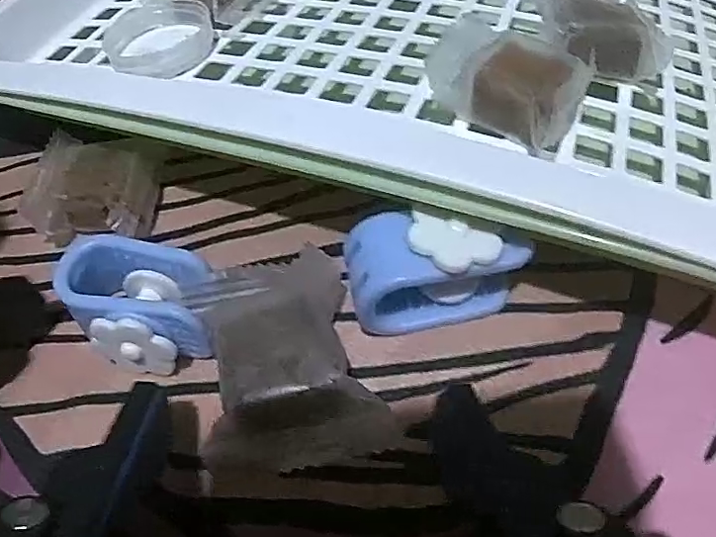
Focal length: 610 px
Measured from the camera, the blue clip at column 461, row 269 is 125 millimetres away.
